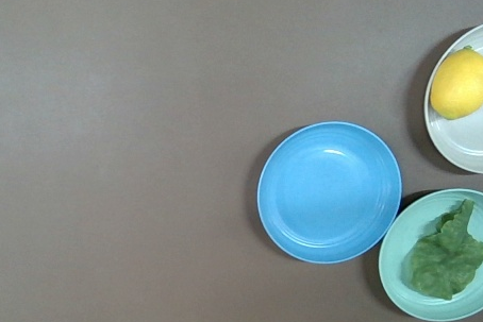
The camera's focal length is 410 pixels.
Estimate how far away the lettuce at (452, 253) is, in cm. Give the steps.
Actual span ≈ 8.8 cm
Opposite edges: (431, 234), (474, 274)
Span in the image = √((474 − 431)² + (274 − 234)²) = 59 px
Depth = focal length × actual span ÷ span in the image = 410 × 8.8 ÷ 59 = 61.2 cm
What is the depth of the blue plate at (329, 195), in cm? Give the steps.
Actual span ≈ 19.5 cm
Opposite edges: (257, 192), (400, 192)
Span in the image = 400 − 257 = 143 px
Depth = focal length × actual span ÷ span in the image = 410 × 19.5 ÷ 143 = 55.9 cm
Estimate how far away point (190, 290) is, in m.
0.62
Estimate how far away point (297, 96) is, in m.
0.56
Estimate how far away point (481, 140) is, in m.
0.56
